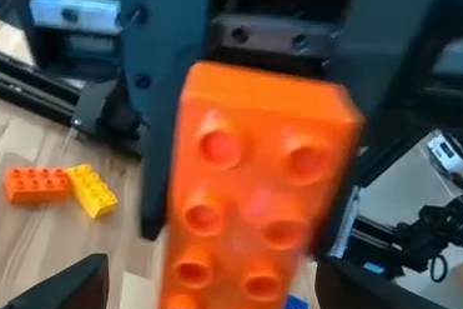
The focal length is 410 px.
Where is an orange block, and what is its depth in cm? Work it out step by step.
Pixel: (35, 184)
Opposite edges: (4, 185), (69, 185)
Apparent size = 69 - 4 = 65 px
Real size: about 6.8 cm
Depth = focal length * real size / apparent size = 410 * 6.8 / 65 = 42.9 cm
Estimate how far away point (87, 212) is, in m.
0.47
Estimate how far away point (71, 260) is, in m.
0.42
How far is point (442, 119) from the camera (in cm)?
15.4
